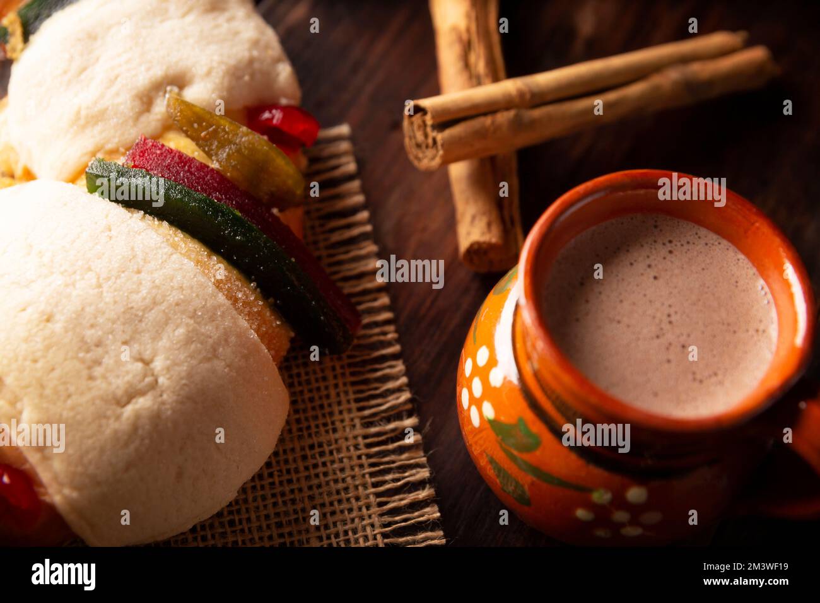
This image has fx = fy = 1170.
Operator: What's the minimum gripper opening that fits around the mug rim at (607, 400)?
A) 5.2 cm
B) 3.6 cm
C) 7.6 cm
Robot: C
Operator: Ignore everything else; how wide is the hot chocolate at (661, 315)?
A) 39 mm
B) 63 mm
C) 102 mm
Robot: B
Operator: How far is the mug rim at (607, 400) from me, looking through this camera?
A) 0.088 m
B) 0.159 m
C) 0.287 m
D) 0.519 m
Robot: C
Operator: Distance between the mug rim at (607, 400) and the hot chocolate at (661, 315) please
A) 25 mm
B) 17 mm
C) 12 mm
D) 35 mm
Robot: D
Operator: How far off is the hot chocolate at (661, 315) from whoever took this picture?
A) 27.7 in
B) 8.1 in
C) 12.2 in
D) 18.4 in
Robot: C
